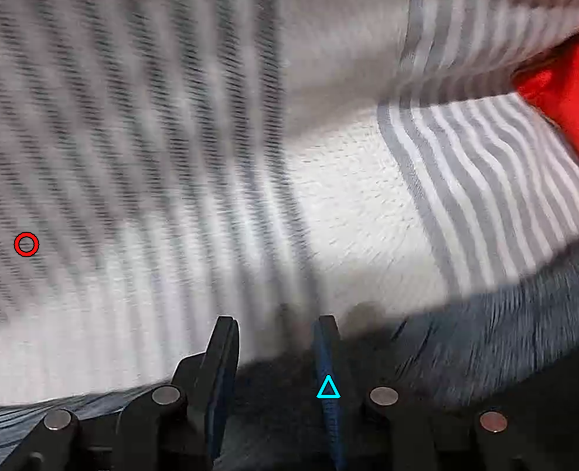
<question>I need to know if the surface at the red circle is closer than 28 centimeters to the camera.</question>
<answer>Yes</answer>
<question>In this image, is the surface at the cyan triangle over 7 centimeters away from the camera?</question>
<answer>Yes</answer>
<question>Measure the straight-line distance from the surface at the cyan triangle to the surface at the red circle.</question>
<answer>12.7 centimeters</answer>
